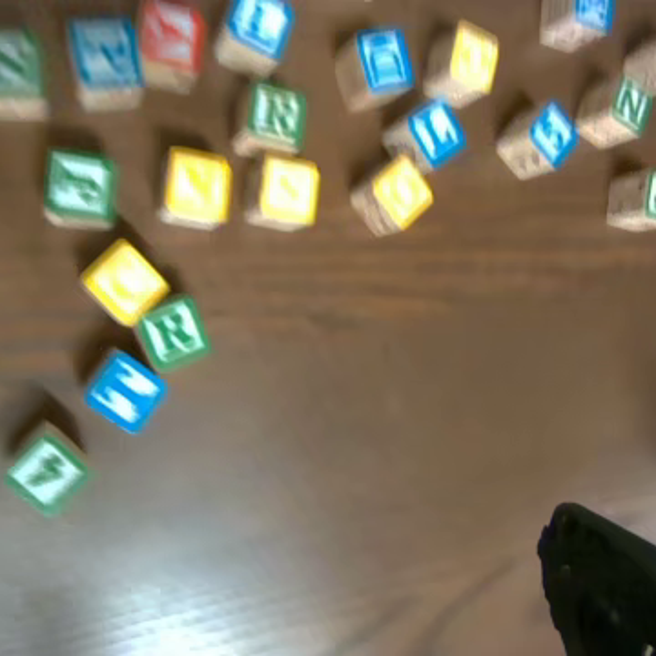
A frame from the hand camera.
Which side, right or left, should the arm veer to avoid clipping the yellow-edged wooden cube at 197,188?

Right

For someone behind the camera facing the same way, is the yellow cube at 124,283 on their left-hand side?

Yes

